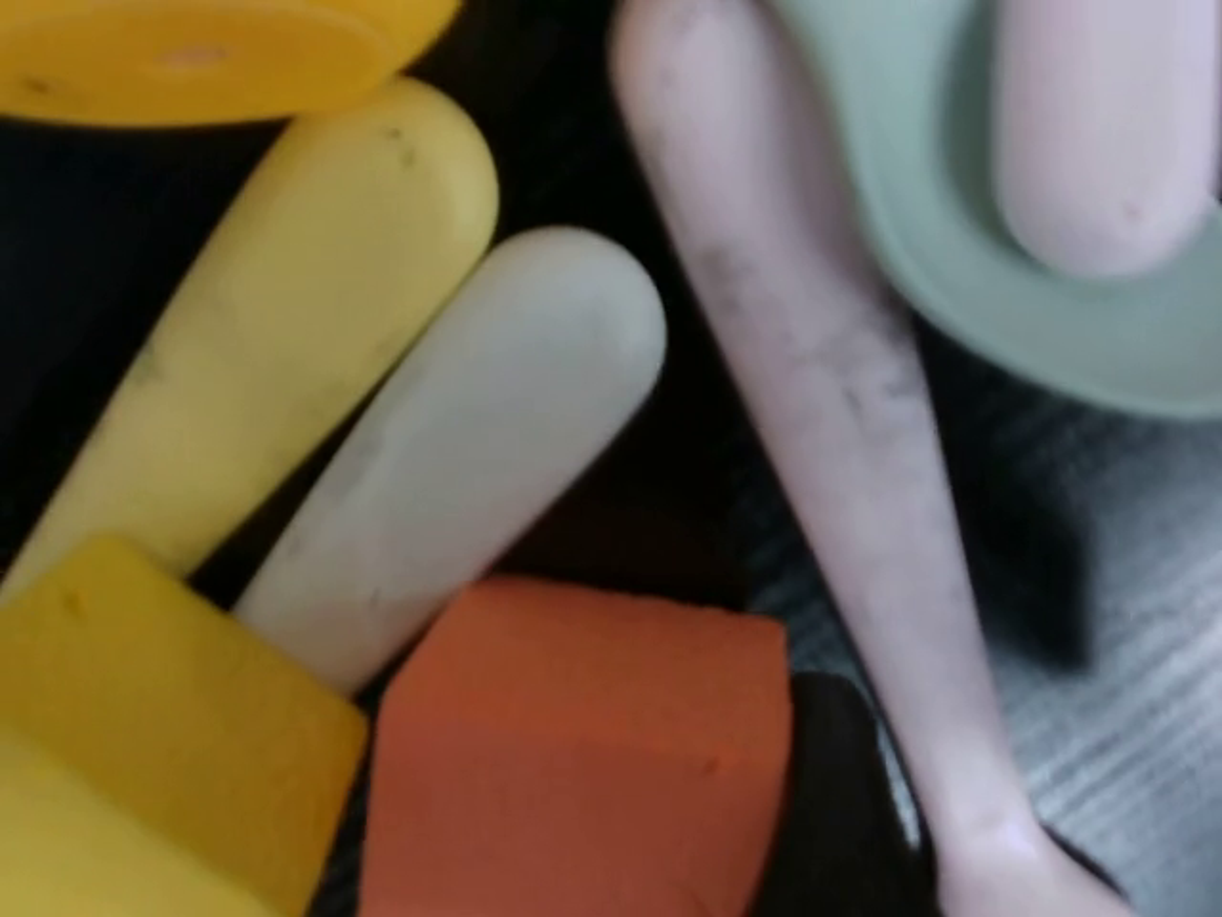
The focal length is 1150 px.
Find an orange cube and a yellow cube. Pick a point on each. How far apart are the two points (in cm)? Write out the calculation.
Orange cube: pixel (583, 753), depth ≈ 10.0 cm
Yellow cube: pixel (180, 765), depth ≈ 10.1 cm
Gap in the image plane ≈ 3.5 cm
Depth gap = 10.1 − 10.0 = 0.1 cm
Distance = √(gap in the image plane² + depth gap²) = √(3.5² + 0.1²) = 3.5 cm
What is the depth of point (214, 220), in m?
0.12
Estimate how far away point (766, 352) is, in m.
0.12
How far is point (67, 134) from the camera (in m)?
0.12
